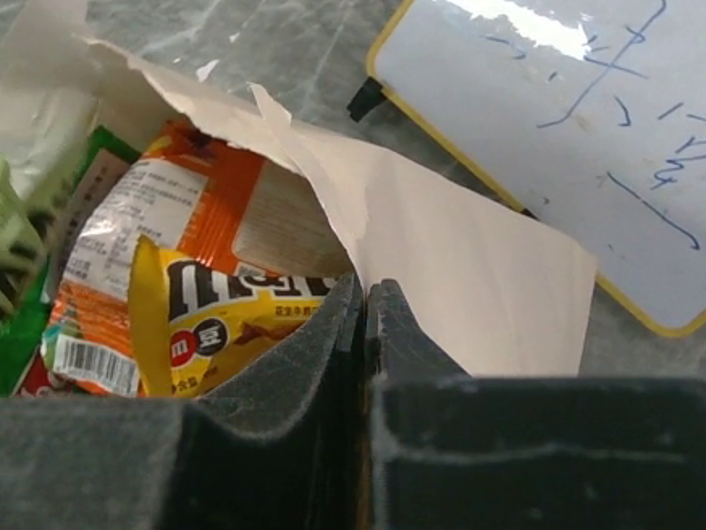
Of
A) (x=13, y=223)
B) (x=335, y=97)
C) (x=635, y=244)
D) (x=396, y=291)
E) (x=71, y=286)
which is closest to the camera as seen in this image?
(x=396, y=291)

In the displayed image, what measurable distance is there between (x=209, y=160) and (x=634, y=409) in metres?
0.26

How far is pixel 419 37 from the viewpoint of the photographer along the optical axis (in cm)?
44.0

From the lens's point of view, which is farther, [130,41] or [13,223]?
[130,41]

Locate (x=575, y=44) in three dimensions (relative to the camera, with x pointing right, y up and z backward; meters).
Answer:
(0.146, 0.144, -0.397)

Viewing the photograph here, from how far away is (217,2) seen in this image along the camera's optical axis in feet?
1.72

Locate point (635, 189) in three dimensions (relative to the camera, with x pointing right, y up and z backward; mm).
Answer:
(187, 49, -405)

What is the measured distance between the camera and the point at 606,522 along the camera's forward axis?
0.101 ft

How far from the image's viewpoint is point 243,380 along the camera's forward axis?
0.09 metres

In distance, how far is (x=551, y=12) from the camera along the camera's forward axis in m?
0.40

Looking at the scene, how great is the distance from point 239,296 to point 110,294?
64 millimetres

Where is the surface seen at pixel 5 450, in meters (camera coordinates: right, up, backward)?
(-0.018, -0.009, -0.035)

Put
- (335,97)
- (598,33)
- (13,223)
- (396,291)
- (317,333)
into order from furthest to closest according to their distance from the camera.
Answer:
(335,97)
(598,33)
(13,223)
(396,291)
(317,333)

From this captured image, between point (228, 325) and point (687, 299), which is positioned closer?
point (228, 325)

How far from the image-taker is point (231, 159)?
0.28 m

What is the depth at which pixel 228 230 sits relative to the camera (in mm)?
263

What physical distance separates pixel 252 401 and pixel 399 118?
43.3 centimetres

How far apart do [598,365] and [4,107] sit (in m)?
0.39

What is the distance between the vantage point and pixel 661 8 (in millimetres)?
370

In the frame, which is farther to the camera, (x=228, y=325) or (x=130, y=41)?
(x=130, y=41)

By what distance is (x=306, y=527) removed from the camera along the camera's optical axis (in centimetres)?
6.2

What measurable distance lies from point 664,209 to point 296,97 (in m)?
0.29
